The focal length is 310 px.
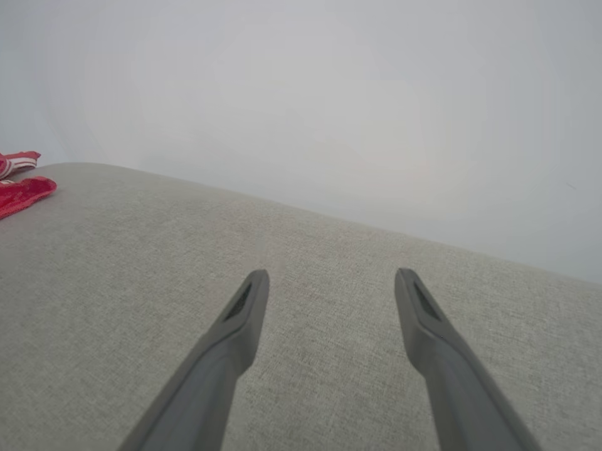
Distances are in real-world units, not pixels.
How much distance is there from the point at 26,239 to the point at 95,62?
392 millimetres

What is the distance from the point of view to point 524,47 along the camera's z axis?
27.4cm

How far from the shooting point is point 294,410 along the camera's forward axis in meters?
0.158

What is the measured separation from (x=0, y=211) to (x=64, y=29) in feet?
1.270

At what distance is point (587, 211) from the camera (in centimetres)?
31.5

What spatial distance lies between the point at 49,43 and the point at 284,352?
72.7cm

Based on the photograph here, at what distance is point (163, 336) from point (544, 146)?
387mm

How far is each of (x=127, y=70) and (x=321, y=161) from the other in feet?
1.167

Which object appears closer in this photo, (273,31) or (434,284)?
(434,284)

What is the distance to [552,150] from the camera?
0.304 meters

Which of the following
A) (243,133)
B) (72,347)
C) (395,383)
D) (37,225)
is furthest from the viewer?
(243,133)

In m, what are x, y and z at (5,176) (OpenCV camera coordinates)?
(-0.378, -0.063, 0.416)

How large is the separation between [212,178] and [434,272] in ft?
1.381

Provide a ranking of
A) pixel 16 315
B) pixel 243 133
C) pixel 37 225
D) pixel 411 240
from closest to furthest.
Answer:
pixel 16 315, pixel 411 240, pixel 37 225, pixel 243 133

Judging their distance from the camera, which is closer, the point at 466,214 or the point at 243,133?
the point at 466,214

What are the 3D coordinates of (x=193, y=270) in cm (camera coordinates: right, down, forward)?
(-8.3, 3.5, 25.0)

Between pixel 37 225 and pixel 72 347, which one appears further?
pixel 37 225

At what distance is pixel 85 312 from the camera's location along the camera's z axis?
0.719 ft

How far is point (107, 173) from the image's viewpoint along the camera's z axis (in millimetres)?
424

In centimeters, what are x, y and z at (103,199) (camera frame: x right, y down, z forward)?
(-21.6, -2.9, 35.8)

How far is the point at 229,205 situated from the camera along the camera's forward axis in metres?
0.343

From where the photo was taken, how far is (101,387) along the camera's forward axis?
17.5 cm

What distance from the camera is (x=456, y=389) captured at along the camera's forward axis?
0.201 ft
